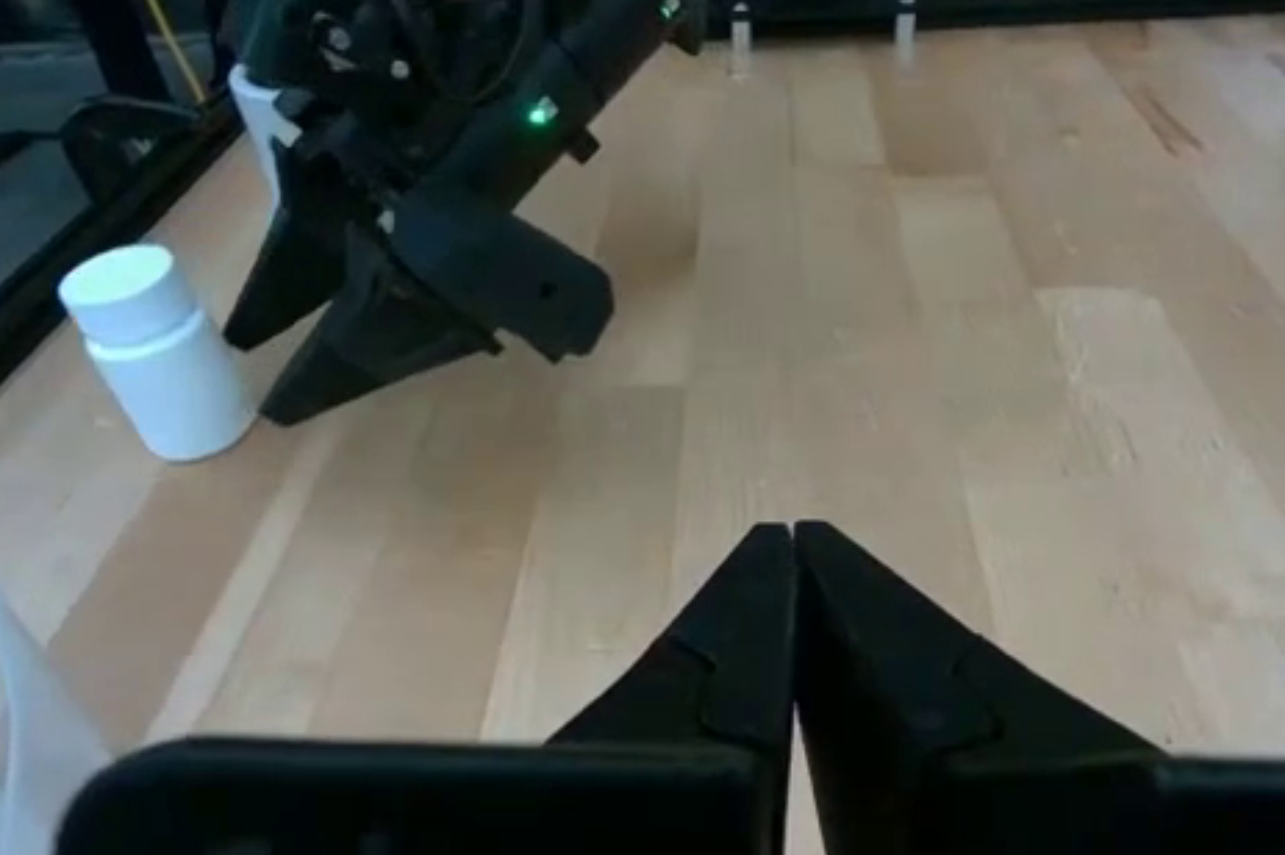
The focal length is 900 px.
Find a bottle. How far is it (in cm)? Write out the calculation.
Location: (156, 345)
Endpoints: (99, 257), (220, 449)
Span in pixels = √((220 − 99)² + (449 − 257)²) = 227 px
Physical span ≈ 7.6 cm
Distance from the camera = focal length × physical span ÷ span in pixels = 900 × 7.6 ÷ 227 = 30.1 cm
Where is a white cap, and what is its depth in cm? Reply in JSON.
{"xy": [126, 290], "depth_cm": 28.7}
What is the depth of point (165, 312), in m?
0.297
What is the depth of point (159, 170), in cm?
48.4
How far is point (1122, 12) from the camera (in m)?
0.584
